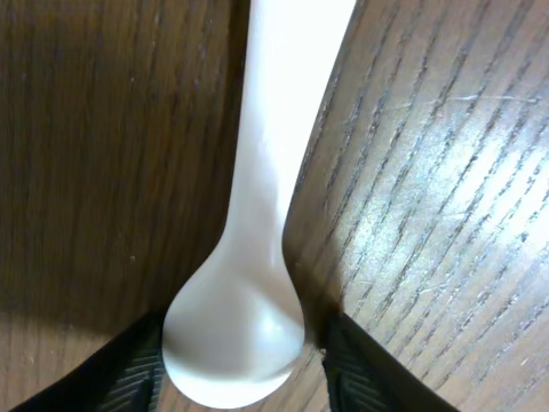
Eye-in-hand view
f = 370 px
Input: Give the depth of the surface at column 490, row 276 relative to the camera. [inches]
Output: 3.6 inches
Input: Give the depth of the surface at column 368, row 107 relative to the camera. [inches]
Output: 2.9 inches
Input: Which one is farther, camera-wise: the surface at column 436, row 386 or the surface at column 94, row 177?
Output: the surface at column 436, row 386
Input: What's the depth to the surface at column 368, row 150? [inches]
Output: 3.0 inches
Input: How distant is the surface at column 256, row 71 from the surface at column 368, row 150? [inches]
Output: 1.1 inches
